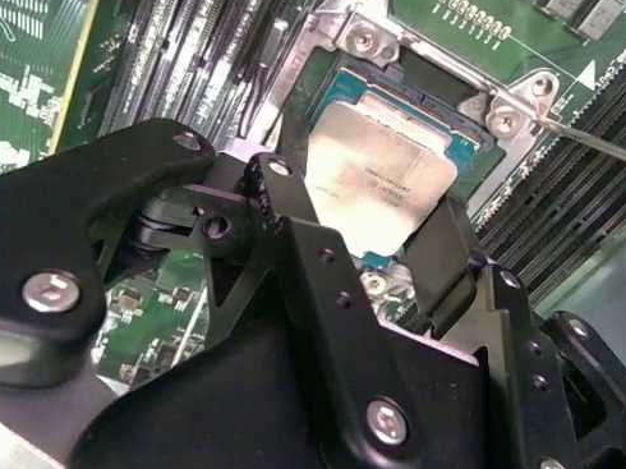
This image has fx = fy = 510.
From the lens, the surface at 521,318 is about 0.106 m away.
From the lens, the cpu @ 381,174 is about 0.145 m away.
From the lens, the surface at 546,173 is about 0.153 m away.
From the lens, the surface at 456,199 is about 0.151 m away.
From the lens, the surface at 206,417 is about 0.064 m away.
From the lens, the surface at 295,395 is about 0.072 m away.
